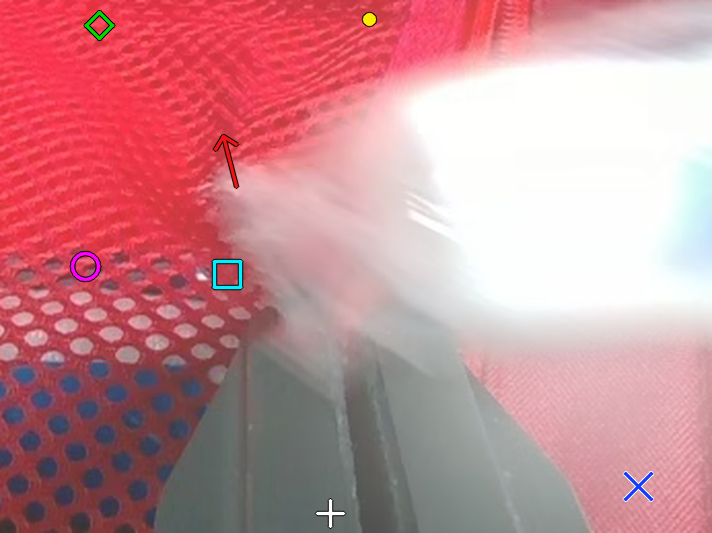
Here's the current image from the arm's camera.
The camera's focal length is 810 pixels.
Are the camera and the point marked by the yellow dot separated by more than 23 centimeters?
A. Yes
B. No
B
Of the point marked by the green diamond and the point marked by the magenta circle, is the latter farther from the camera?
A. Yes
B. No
B
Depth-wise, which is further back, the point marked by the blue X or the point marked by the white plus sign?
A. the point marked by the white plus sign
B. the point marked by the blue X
B
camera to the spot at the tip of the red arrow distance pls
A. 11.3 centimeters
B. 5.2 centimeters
A
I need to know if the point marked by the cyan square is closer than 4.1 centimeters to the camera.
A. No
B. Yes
A
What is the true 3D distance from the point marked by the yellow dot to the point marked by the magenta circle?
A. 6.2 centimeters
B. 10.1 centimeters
A
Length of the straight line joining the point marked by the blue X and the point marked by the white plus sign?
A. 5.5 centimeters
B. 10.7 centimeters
A
